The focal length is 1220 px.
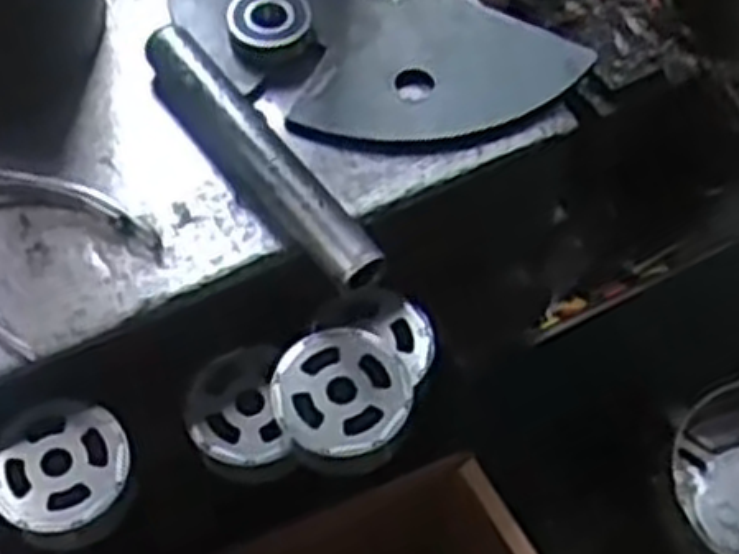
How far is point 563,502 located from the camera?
0.807 meters

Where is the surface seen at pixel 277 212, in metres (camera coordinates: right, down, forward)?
(-0.035, -0.024, 0.457)

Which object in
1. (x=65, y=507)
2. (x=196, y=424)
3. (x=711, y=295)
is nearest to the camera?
(x=65, y=507)

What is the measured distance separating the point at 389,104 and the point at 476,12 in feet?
0.203

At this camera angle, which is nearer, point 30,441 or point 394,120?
point 30,441

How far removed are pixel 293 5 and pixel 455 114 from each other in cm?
8.3

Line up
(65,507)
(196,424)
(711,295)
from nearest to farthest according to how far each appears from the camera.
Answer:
(65,507) < (196,424) < (711,295)

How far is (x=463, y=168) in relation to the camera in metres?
0.488

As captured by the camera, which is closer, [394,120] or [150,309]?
[150,309]

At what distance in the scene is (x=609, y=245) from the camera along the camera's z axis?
69.6cm

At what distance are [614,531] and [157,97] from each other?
0.471 m

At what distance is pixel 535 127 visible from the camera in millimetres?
497

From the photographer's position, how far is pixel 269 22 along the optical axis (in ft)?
1.659

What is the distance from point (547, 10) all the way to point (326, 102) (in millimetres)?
206

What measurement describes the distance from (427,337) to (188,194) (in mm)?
111

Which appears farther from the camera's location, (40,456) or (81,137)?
(81,137)

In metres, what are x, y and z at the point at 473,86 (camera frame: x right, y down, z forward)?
(0.042, -0.077, 0.502)

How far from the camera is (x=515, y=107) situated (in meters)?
0.496

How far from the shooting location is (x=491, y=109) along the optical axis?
0.495 metres

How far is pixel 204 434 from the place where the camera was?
0.466 m

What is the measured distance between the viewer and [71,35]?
0.493 m

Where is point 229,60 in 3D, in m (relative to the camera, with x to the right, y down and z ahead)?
(-0.058, -0.090, 0.505)

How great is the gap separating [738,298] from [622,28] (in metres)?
0.354
